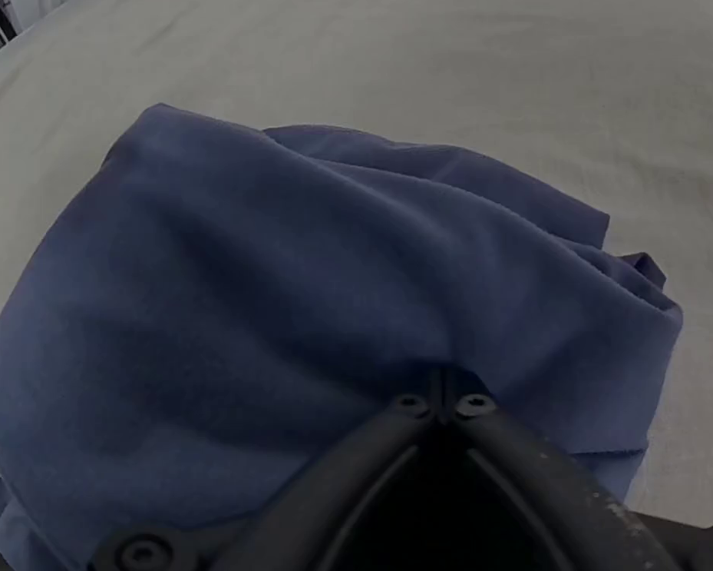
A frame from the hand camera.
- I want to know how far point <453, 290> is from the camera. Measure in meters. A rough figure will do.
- 0.11 m
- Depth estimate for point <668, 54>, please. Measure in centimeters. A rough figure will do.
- 19 cm
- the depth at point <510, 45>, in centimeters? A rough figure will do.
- 22 cm
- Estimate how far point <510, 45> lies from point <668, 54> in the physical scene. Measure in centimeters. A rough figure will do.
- 10 cm
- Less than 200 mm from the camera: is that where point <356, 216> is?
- yes
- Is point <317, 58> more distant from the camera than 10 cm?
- yes
